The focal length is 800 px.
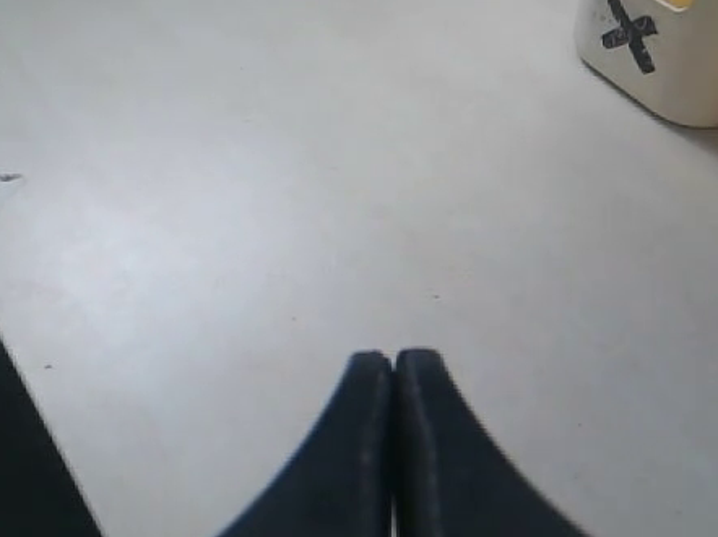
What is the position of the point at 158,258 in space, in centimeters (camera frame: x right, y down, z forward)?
(-12.4, -0.7, 50.4)

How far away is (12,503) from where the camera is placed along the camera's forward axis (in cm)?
42.3

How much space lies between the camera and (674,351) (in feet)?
1.521

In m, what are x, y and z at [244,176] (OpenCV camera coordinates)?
(-0.079, -0.064, 0.552)

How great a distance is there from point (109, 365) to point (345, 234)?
0.161 metres

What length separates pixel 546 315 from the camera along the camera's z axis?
0.479 meters

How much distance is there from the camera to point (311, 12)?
0.685m

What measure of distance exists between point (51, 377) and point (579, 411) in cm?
28.5

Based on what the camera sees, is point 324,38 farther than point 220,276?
Yes

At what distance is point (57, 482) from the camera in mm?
418

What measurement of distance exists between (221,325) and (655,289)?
26.4 centimetres

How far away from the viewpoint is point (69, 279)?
0.492m

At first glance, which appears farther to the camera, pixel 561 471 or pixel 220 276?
pixel 220 276

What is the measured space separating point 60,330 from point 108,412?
6.4 cm

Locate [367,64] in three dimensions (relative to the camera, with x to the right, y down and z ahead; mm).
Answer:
(7, -166, 638)

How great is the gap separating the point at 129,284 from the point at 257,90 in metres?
0.200

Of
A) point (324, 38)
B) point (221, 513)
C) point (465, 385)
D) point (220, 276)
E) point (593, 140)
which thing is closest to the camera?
point (221, 513)

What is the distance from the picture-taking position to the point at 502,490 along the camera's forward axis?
0.081m

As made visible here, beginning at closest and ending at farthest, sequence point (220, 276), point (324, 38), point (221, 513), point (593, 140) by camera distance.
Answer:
point (221, 513) < point (220, 276) < point (593, 140) < point (324, 38)

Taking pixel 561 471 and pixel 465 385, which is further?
pixel 465 385

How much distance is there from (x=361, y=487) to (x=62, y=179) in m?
0.512

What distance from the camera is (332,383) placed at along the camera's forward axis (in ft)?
1.471

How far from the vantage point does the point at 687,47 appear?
53.8cm
